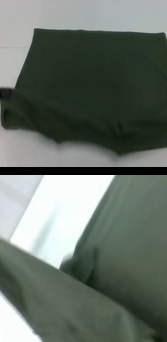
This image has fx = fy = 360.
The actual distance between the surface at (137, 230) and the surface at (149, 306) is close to 12.5cm.
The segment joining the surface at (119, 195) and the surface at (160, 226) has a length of 13.5cm.
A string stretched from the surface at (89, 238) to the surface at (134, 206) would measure 10.1cm.
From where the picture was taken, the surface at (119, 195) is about 58.1cm away.
